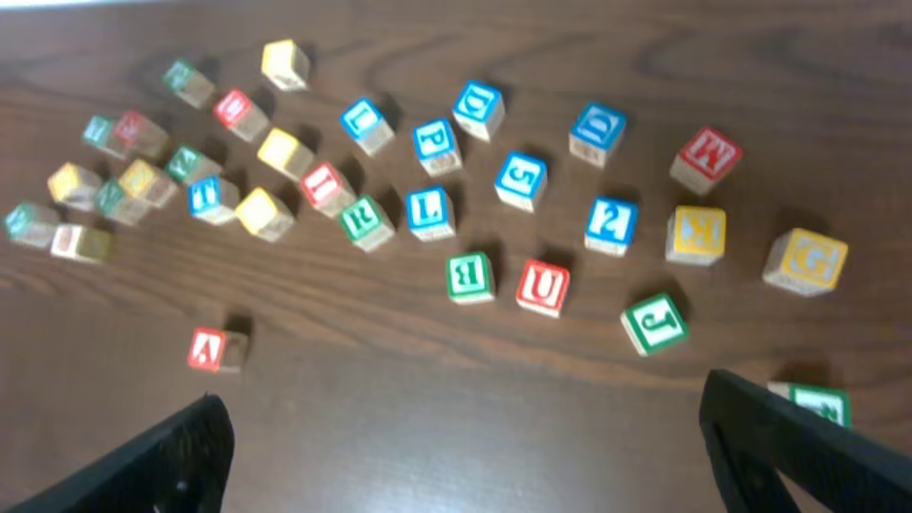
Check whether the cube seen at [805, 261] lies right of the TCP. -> Yes
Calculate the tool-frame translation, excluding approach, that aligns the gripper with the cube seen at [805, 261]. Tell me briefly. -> Move the gripper 218 mm right and 51 mm down.
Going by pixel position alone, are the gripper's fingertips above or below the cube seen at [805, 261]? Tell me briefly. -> The gripper's fingertips appear below the cube seen at [805, 261] in the 2D image.
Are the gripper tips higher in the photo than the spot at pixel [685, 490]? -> Yes.
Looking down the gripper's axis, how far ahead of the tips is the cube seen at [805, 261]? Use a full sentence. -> The fingertips would draw even with the cube seen at [805, 261] after a forward move of 186 mm.
